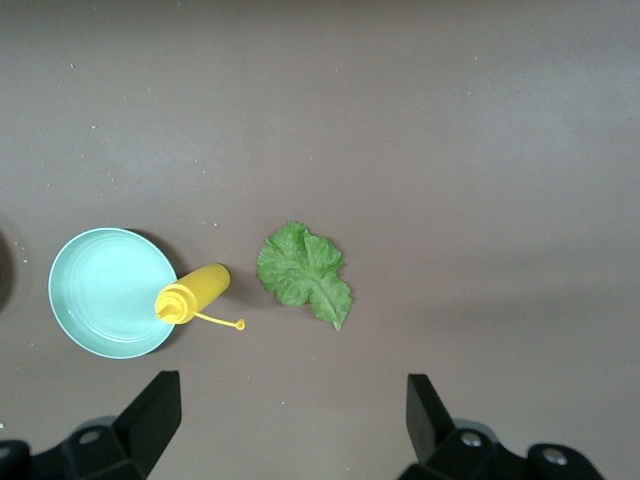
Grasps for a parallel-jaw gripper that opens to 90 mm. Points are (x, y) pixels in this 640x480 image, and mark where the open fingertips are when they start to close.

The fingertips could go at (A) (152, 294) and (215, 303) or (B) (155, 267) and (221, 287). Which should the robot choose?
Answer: A

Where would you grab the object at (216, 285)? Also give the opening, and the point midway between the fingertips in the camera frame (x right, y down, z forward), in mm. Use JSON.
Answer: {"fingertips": [[168, 275], [207, 326]], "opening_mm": 75, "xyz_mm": [-158, 70, 453]}

